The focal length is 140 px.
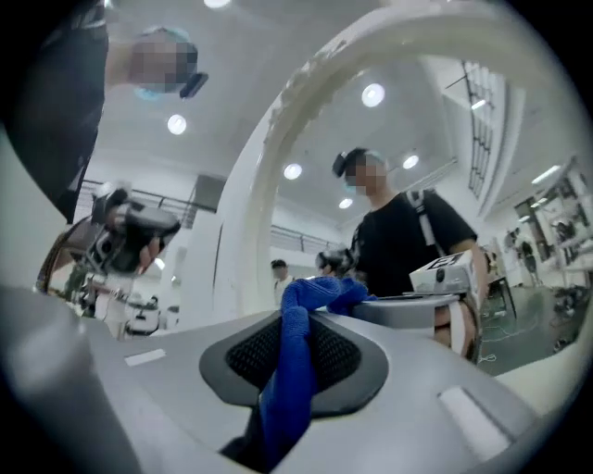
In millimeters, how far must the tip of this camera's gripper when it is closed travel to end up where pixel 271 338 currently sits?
30

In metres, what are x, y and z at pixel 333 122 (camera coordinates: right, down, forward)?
(1.081, -3.423, 3.303)

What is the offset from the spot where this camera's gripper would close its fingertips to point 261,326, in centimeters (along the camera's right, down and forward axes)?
(-1.4, -0.1, -3.1)

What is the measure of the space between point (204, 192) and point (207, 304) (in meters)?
3.804

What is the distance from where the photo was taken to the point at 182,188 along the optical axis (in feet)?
10.612

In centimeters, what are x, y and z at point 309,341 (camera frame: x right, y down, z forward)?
(1.0, 7.1, 8.6)

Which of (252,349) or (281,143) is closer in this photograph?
(252,349)

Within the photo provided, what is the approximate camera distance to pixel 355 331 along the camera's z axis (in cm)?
6.8

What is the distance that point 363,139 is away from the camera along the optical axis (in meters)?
3.604

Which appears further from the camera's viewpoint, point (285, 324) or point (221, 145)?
point (221, 145)

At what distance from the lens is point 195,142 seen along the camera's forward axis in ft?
9.670

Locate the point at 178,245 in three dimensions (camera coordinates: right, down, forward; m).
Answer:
(-2.775, 0.135, 2.739)

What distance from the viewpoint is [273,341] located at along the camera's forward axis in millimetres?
83

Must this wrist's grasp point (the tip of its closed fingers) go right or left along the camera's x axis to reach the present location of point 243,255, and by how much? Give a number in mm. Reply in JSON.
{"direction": "left", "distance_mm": 104}

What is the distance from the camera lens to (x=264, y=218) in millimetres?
332

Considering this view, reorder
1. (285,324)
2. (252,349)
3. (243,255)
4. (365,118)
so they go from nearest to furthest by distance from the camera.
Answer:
1. (252,349)
2. (285,324)
3. (243,255)
4. (365,118)

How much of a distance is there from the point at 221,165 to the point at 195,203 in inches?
55.03

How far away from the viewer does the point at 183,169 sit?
3379 millimetres

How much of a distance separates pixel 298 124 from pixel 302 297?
0.388m

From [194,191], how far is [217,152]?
130.0cm

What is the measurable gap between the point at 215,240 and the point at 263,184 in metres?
1.053

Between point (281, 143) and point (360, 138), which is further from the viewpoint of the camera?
point (360, 138)

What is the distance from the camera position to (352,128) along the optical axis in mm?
3369

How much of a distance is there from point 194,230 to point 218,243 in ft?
0.849

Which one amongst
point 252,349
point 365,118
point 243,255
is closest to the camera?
point 252,349

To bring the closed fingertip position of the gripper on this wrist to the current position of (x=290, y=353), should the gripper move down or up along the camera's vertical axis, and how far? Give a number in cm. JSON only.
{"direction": "down", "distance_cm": 2.2}

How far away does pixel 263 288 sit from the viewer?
0.266 meters
